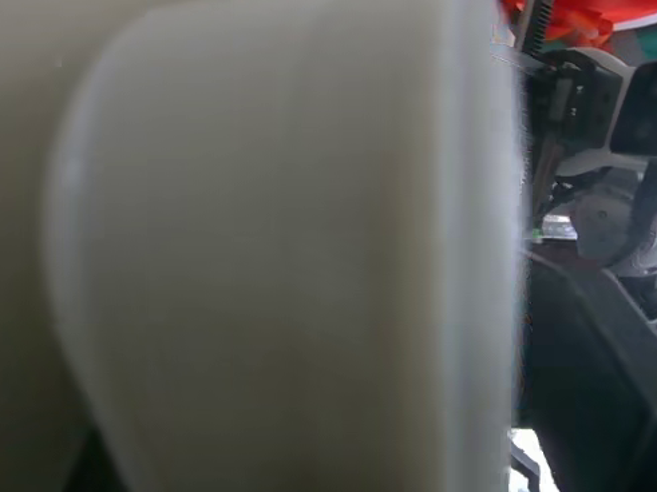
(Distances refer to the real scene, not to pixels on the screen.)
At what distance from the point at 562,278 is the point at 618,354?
0.013 metres

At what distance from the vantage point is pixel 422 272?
6.3cm

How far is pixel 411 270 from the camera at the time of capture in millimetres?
64

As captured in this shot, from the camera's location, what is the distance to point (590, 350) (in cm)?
6.7

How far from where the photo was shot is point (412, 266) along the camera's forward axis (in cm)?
6.4

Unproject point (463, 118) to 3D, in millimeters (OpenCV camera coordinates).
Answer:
(17, -16, 66)

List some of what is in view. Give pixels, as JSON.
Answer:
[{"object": "box", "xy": [292, 258]}]

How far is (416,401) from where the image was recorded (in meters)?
0.064

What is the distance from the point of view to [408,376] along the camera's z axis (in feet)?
0.209

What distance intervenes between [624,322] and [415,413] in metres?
0.029

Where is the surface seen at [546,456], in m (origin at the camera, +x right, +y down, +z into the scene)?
(0.030, 0.029, 0.075)

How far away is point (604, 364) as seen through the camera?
0.212 feet

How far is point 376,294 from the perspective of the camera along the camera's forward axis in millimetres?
64

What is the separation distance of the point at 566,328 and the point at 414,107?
0.035 meters
